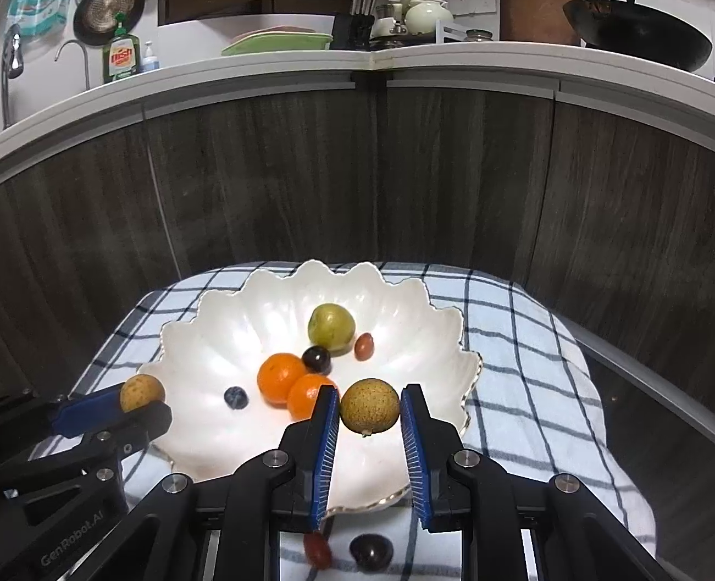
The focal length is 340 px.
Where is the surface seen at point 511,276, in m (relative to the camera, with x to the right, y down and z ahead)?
(0.252, -0.024, 0.514)

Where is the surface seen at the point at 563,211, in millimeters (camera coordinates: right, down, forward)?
(282, -112, 394)

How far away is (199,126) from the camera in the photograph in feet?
1.510

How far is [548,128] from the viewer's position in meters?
0.365

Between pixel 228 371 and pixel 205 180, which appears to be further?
pixel 205 180

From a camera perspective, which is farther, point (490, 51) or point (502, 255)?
point (502, 255)

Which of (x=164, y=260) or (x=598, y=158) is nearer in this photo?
(x=598, y=158)

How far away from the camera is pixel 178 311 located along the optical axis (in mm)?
421

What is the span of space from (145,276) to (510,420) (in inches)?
22.92

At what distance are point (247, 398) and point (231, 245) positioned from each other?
0.379 meters

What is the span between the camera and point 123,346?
36.0cm

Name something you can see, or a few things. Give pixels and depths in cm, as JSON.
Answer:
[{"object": "tan fruit", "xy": [369, 405], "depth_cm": 11.1}, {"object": "blueberry", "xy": [236, 397], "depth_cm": 28.1}, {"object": "dark grape", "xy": [371, 551], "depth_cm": 16.4}, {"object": "checked cloth", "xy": [530, 392], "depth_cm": 28.3}, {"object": "scalloped bowl", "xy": [420, 308], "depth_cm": 32.8}, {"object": "red fruit", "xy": [318, 551], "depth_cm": 17.0}]

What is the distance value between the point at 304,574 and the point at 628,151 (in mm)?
522

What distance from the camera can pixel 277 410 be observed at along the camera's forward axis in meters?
0.284

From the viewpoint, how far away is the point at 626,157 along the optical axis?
0.287 metres

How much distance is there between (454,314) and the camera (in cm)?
29.3

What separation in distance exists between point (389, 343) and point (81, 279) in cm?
51.5

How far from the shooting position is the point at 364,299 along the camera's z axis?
0.364 meters
